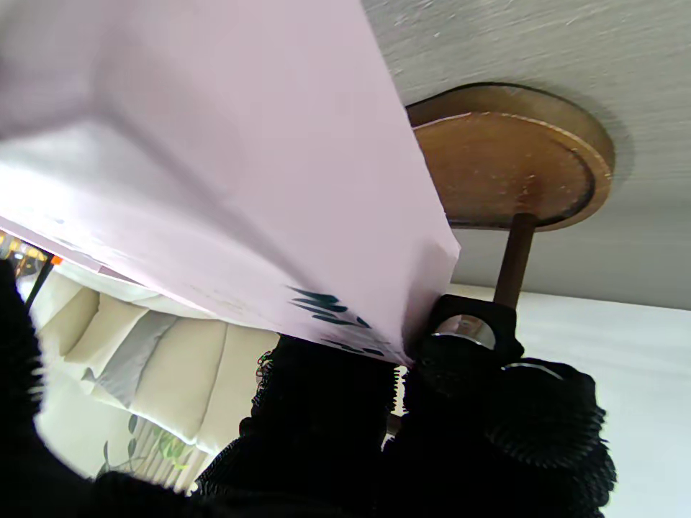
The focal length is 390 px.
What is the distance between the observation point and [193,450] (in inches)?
22.03

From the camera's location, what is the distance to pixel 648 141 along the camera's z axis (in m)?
0.179

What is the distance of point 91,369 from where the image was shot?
0.769 m

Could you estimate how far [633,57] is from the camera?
0.145 meters

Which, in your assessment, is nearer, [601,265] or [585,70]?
[585,70]

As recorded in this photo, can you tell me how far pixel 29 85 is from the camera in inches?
1.63

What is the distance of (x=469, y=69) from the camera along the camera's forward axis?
0.563 feet

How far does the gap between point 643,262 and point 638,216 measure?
71 millimetres

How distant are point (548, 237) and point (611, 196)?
7.6 centimetres

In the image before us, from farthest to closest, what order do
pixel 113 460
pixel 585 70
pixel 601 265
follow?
pixel 113 460, pixel 601 265, pixel 585 70

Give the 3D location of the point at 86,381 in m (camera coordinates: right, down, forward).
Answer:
(-0.540, 0.255, 0.772)

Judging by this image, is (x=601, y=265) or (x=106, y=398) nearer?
(x=601, y=265)

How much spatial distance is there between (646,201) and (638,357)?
209 millimetres

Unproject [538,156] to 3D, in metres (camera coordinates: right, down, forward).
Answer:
(0.092, -0.049, 0.197)

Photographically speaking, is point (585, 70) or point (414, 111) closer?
point (585, 70)

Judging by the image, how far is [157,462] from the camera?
0.594 m

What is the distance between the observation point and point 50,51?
41mm

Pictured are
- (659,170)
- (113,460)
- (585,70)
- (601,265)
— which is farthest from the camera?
(113,460)

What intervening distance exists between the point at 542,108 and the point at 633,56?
0.033 metres

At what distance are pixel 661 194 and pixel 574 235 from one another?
0.075 metres

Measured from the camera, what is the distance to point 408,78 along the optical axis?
189 mm

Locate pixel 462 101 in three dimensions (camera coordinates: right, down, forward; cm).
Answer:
(5.2, -7.1, 18.4)

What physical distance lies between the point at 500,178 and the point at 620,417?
265 mm
